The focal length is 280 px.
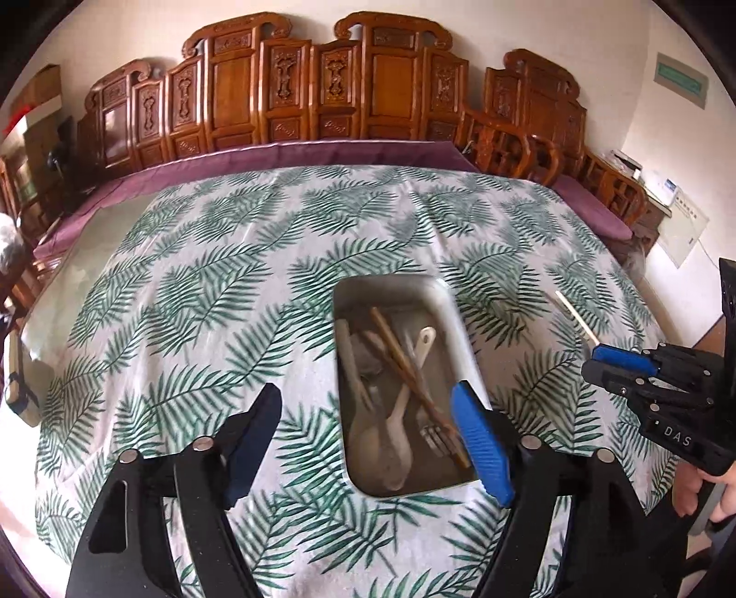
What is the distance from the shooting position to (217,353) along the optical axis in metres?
0.28

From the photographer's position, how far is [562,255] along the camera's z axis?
1.496 feet

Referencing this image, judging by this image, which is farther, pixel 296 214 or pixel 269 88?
pixel 269 88

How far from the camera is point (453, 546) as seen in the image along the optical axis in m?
0.18

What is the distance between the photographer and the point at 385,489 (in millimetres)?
199

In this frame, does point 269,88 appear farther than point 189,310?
Yes

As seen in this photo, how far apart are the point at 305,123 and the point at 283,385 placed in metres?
1.18

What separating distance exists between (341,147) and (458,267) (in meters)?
0.85

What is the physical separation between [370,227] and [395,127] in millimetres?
937

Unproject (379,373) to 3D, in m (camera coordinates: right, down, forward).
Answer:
(0.012, 0.060, 0.278)

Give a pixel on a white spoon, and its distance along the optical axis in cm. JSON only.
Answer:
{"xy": [425, 340], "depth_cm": 29.8}

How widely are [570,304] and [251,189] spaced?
631 millimetres

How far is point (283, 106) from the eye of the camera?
0.94 metres

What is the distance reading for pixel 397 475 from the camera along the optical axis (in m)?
0.21

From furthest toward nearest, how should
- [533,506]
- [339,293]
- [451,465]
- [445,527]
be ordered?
[339,293] > [451,465] > [445,527] > [533,506]

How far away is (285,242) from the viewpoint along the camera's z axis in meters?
0.41

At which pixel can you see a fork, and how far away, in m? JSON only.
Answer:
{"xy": [437, 432], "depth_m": 0.244}

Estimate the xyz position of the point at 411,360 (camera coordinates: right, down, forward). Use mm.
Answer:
(46, 49, 289)

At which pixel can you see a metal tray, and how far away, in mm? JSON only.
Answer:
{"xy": [462, 338], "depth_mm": 255}

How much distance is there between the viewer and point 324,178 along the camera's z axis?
54.7 cm
